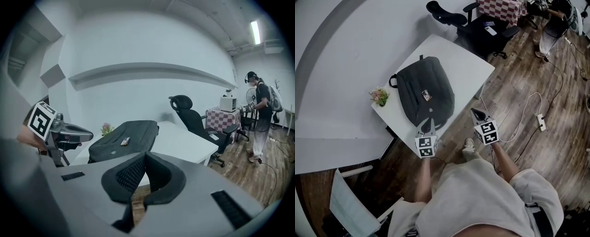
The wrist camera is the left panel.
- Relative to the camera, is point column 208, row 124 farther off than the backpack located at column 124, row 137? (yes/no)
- yes
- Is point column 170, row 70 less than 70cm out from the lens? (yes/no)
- no
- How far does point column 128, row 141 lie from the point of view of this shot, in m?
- I'd say 0.375m.
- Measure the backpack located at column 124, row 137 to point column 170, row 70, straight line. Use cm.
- approx 112.7cm
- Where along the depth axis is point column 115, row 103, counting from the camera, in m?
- Maybe 0.838m.
